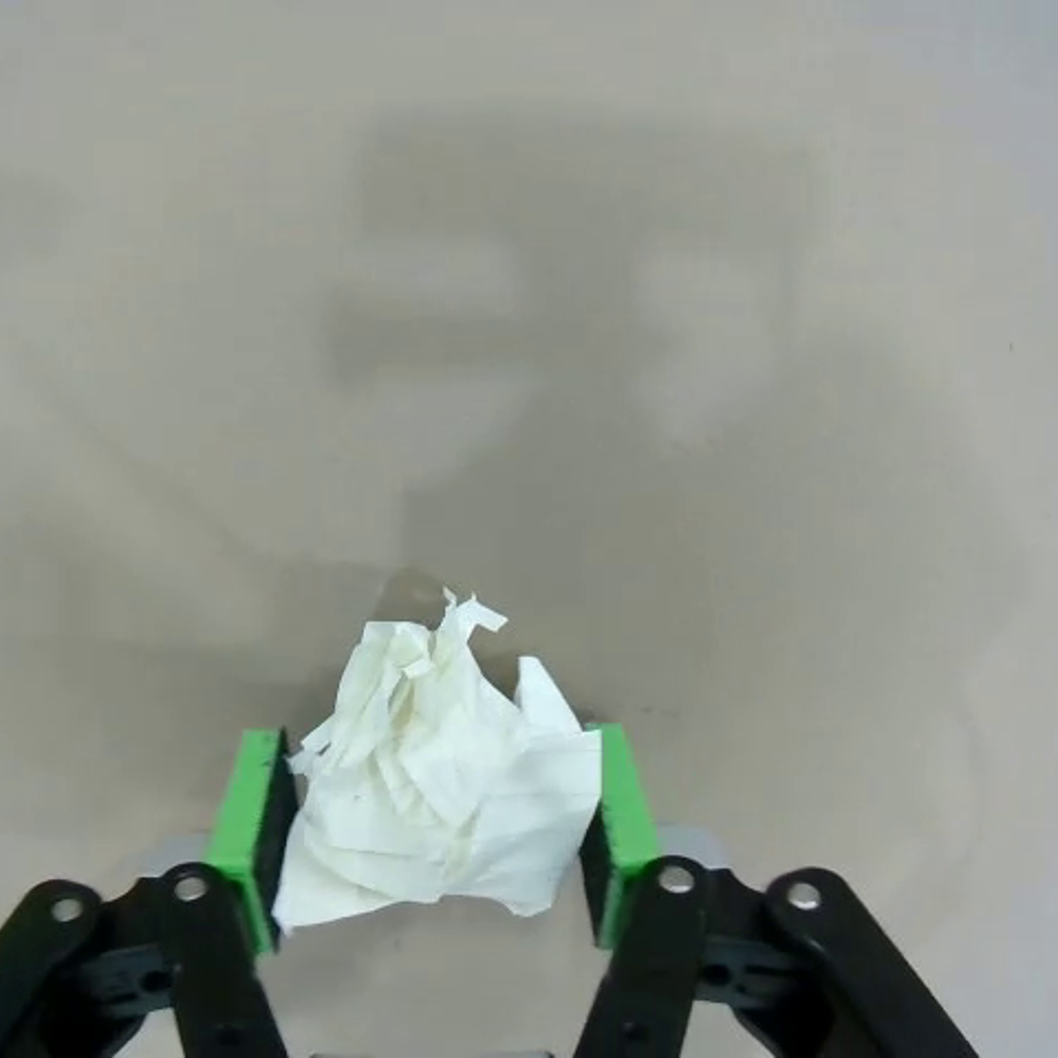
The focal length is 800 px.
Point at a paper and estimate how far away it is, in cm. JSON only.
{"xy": [452, 787], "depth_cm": 12.1}
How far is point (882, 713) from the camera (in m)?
0.143
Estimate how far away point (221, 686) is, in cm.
15.7
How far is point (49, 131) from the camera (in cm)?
13.1
